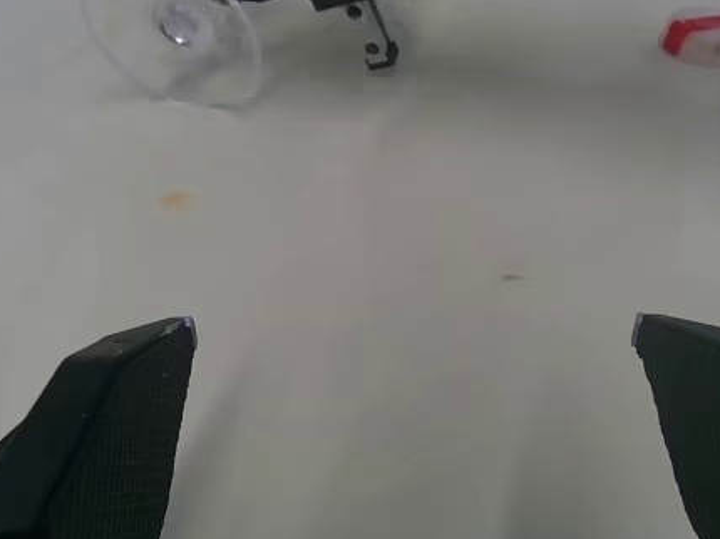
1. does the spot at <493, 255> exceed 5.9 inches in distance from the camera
Yes
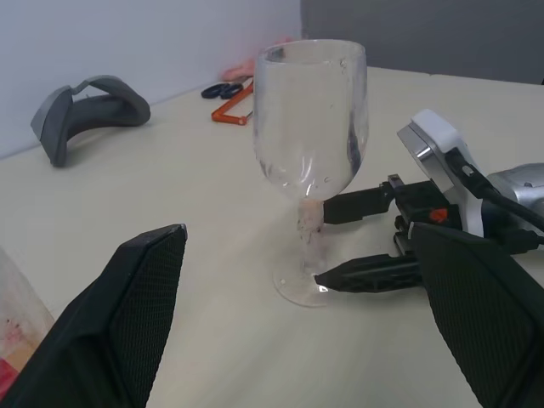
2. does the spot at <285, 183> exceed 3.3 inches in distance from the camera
Yes
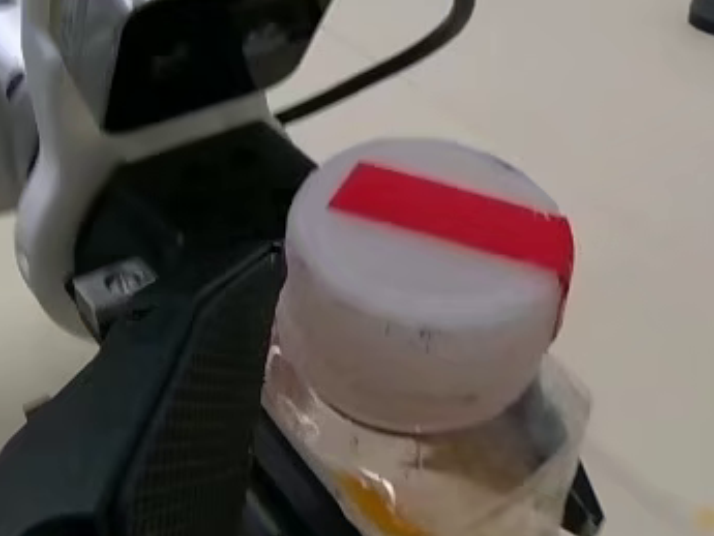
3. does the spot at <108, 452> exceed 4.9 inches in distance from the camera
No
